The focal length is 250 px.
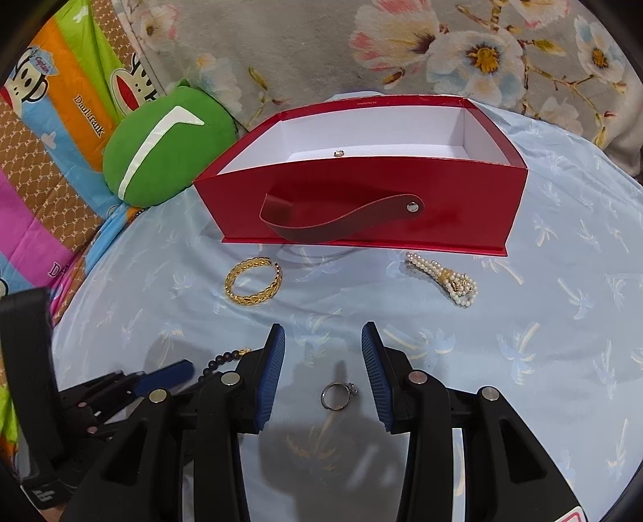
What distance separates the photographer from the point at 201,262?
0.284 meters

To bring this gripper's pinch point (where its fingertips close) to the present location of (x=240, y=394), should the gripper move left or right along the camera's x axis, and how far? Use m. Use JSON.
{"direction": "left", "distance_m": 0.029}

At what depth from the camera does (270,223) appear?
0.676ft

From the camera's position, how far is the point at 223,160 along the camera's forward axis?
0.280 metres

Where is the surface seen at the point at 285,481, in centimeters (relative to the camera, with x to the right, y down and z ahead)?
(-2.4, 13.6, 11.5)

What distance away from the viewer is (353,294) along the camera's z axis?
0.671 ft

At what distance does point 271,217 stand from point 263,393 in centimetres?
17.0

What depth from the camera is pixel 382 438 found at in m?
0.125

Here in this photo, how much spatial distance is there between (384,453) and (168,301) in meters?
0.267

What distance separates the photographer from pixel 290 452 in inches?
5.10

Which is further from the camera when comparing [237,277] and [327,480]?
[237,277]

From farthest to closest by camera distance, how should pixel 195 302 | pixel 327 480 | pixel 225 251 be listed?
pixel 225 251, pixel 195 302, pixel 327 480

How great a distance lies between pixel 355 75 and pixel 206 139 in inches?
14.20

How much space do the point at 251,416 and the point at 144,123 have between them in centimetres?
66.6

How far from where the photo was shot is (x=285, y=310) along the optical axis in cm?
20.5

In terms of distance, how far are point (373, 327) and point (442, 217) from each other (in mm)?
129

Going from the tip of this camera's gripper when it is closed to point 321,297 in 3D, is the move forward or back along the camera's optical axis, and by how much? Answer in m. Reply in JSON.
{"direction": "forward", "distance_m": 0.080}

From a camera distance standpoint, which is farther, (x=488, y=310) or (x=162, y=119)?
(x=162, y=119)

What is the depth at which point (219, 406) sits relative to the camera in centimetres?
6.3

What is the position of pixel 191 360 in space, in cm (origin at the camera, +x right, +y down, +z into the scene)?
(-11.9, 8.2, 19.2)

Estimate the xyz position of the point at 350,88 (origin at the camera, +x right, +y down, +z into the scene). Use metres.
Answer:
(0.058, -0.382, 0.422)

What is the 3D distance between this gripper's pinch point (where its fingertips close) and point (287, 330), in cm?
7.2

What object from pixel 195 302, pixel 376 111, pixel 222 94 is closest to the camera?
pixel 195 302

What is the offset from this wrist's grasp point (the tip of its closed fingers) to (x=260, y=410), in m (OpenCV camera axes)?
(-0.021, 0.008, -0.060)

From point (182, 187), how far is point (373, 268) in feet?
1.623

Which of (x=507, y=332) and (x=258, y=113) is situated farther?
(x=258, y=113)

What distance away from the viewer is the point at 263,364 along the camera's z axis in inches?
3.50
